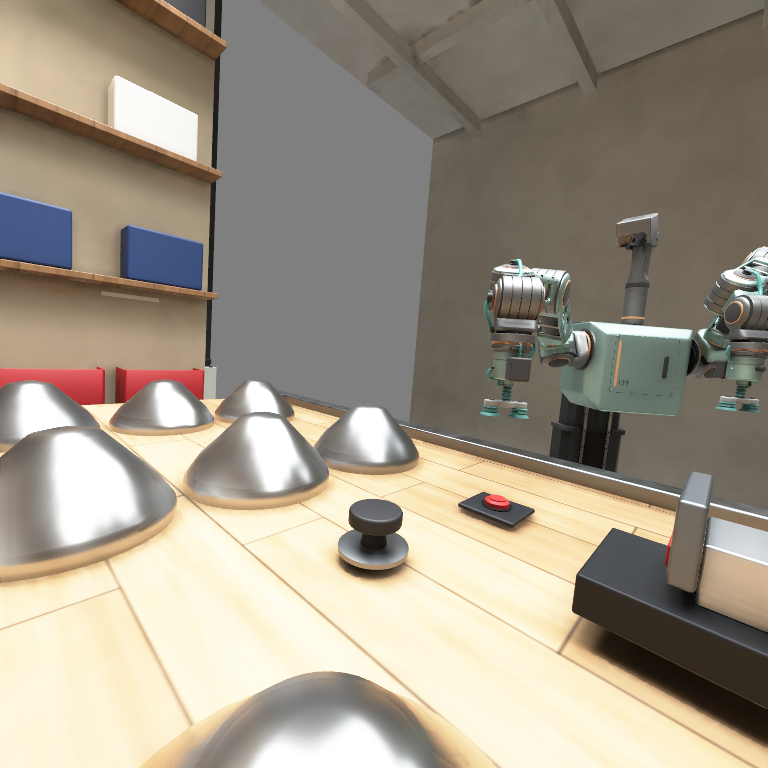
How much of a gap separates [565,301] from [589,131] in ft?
13.318

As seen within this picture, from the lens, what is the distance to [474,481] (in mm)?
794

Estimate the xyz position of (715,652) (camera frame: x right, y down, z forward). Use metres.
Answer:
(0.255, 0.206, 0.287)

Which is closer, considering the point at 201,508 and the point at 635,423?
the point at 201,508

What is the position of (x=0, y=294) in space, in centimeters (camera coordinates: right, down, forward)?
(-161.7, -37.7, 157.4)

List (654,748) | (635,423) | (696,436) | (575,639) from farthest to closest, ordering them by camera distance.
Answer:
(635,423) → (696,436) → (575,639) → (654,748)

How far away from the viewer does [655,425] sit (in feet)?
11.174

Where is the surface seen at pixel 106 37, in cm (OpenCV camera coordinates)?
(-128.0, -159.8, 172.2)

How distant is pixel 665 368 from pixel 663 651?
1.056 metres

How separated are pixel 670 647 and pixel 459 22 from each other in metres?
4.212

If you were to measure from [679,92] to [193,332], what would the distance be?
14.569ft

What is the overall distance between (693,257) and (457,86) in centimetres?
290.6

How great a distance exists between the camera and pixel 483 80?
3.860 meters

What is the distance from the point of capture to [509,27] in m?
3.219

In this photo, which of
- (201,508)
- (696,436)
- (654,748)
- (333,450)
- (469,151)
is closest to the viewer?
(654,748)

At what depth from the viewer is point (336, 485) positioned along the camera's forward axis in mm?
711

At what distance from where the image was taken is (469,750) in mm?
179

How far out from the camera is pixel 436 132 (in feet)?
15.861

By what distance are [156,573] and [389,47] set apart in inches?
163.47

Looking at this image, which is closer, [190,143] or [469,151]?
[190,143]

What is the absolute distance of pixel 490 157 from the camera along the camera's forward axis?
4.456 meters

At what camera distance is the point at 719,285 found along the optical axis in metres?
0.770

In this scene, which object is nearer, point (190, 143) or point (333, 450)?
point (333, 450)
